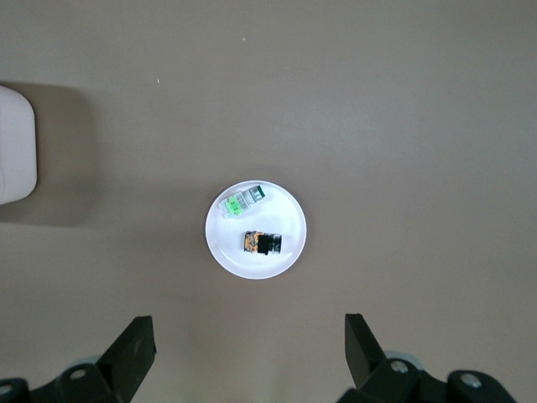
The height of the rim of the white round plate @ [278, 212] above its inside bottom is 1.4 cm.
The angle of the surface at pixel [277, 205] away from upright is 78°.
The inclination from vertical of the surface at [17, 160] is 11°.
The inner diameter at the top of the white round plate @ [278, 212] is 17.1 cm.
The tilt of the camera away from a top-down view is 9°.
